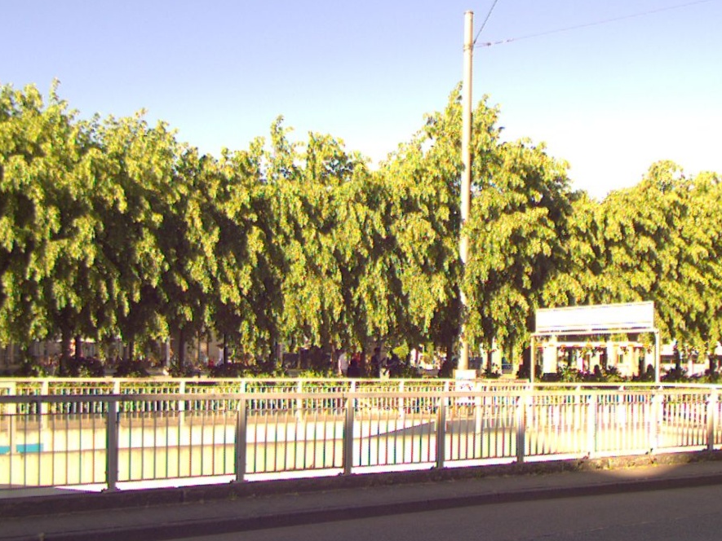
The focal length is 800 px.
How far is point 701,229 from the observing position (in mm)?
24365

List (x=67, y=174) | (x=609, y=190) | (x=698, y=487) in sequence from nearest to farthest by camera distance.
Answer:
(x=698, y=487) < (x=67, y=174) < (x=609, y=190)

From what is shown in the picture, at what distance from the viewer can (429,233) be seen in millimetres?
21472

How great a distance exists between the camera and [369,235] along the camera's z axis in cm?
2208

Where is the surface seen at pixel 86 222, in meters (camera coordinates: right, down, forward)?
(-6.14, -1.03, 17.89)

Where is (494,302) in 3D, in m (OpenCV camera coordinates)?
(3.66, 0.88, 22.26)

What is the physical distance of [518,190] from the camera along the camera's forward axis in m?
21.9

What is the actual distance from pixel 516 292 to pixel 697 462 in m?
10.8

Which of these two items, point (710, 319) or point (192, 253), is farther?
point (710, 319)

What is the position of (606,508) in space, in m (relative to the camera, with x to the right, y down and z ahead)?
(2.53, 2.36, 8.22)

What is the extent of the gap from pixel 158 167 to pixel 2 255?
14.1 ft

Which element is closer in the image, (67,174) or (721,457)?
(721,457)

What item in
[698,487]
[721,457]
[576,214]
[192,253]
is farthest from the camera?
[576,214]

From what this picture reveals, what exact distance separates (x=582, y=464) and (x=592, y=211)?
45.9 feet

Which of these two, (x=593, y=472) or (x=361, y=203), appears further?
(x=361, y=203)

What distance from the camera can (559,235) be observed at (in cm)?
2380

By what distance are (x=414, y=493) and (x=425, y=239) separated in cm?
1355

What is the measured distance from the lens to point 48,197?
17.9 meters

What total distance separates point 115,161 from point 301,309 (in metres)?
5.74

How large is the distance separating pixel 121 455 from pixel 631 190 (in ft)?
60.1

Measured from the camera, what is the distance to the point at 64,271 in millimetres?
17823

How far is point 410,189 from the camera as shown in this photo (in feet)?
72.6

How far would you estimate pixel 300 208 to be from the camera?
21.0m
